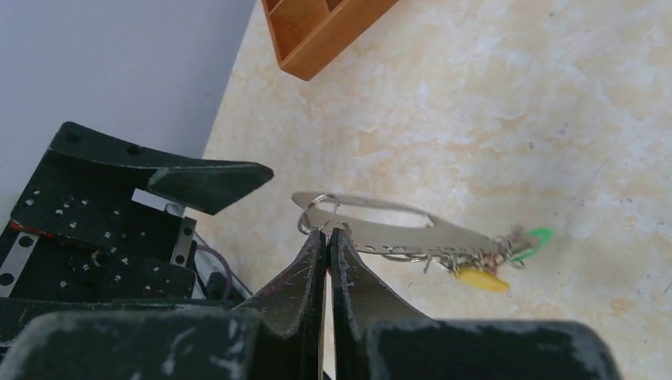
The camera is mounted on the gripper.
Prompt: What's the distance to the point at x=418, y=134 from the camera position in centimetres?
Response: 38

Prompt: What's the straight distance from the point at x=263, y=224 over to the point at x=19, y=361 in centimetres?
Response: 50

Prompt: Need the farther of the point at x=19, y=361 and the point at x=116, y=107 from the camera.
Response: point at x=116, y=107

Prompt: Estimate the distance that separates the point at x=418, y=134 and the point at x=45, y=180. (in centimetres)
Response: 30

Prompt: quick check: the point at x=45, y=180 or the point at x=31, y=315 closer to cam?
Response: point at x=31, y=315

Prompt: I'd like the distance from the camera to the point at x=15, y=249. (in centimetres)
Response: 20

